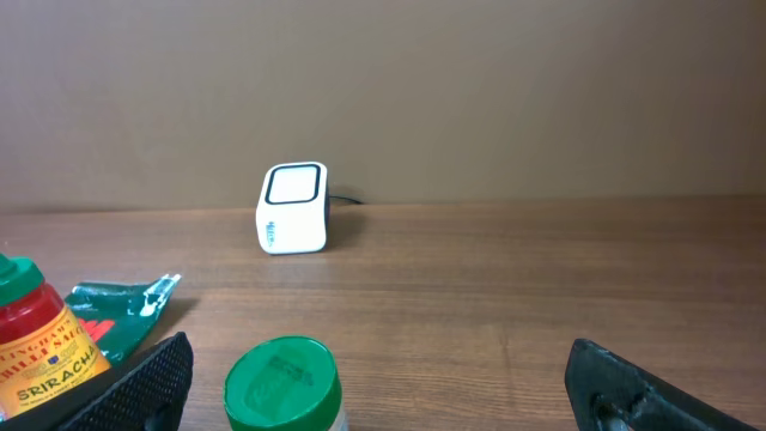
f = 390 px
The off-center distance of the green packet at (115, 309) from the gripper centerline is 275 mm left.
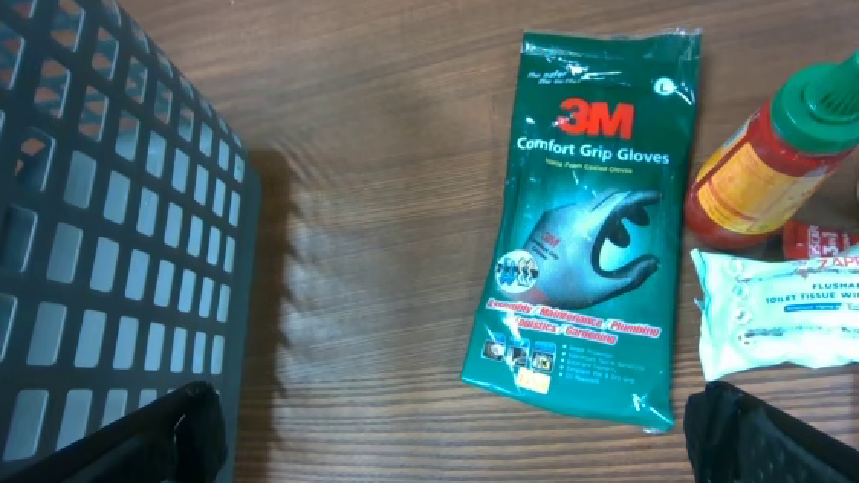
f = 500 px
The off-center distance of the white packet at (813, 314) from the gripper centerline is 212 mm right.
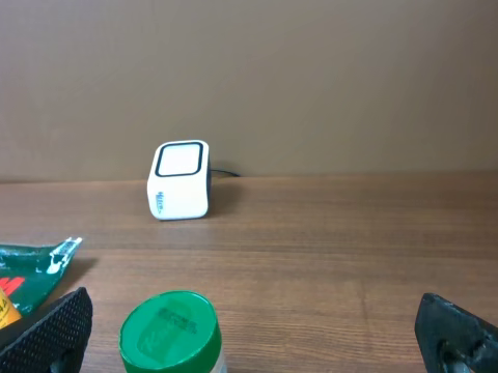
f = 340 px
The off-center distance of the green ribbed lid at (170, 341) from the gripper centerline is 53 mm left.
